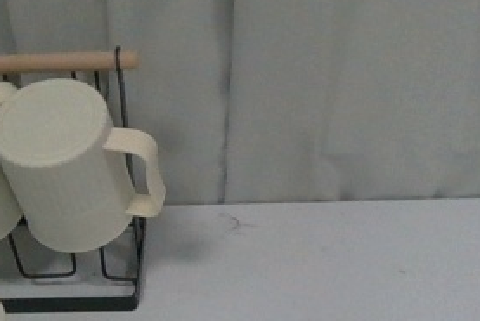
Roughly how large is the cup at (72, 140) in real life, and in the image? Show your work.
Physical size ~ 11.6 cm
Edge pixels: (45, 80), (115, 236)
Apparent size = sqrt((115 - 45)**2 + (236 - 80)**2) = 171 px
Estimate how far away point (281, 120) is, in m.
0.578
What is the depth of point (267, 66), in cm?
54.3
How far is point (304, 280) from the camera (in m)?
0.544
